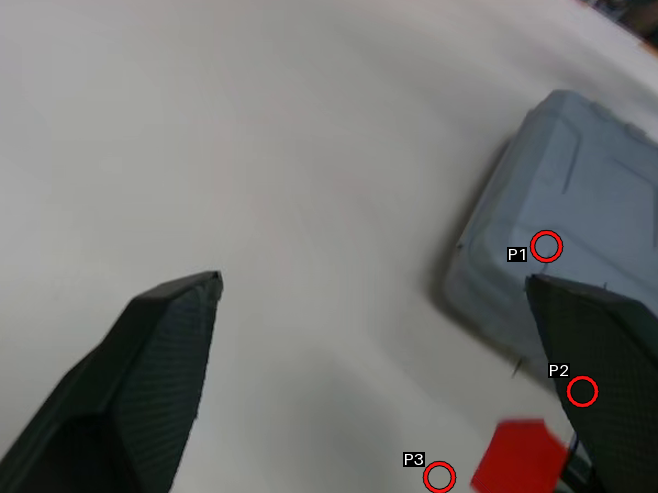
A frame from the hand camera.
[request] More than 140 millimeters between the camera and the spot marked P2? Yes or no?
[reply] no
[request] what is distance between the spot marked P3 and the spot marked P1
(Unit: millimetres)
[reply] 104 millimeters
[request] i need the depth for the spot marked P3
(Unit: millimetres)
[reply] 148 millimeters
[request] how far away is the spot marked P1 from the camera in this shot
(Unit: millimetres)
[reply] 184 millimeters
